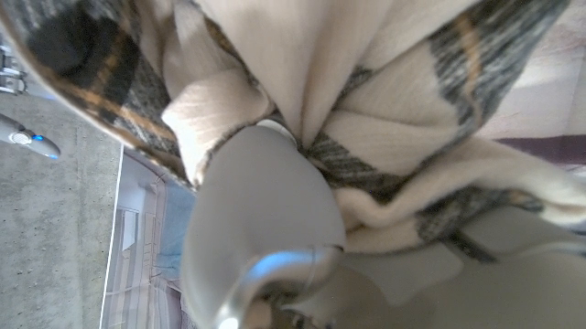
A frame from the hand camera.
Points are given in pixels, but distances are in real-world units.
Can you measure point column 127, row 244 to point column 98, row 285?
19.8 centimeters
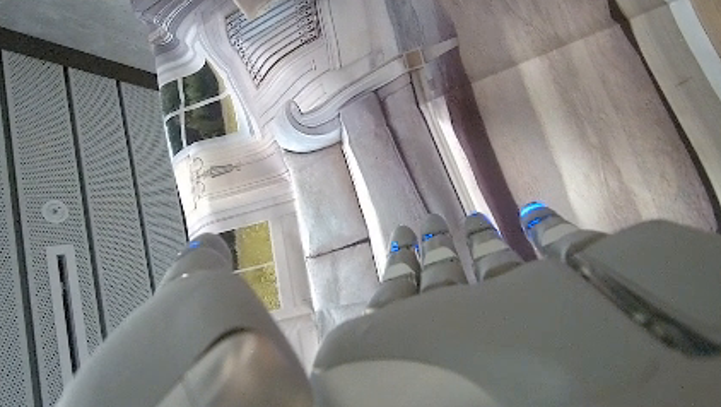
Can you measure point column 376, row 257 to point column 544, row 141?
29.1 centimeters
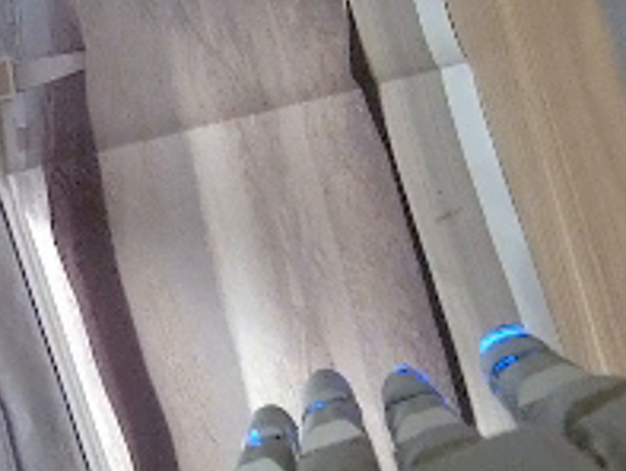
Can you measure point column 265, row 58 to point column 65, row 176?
14.0 centimeters
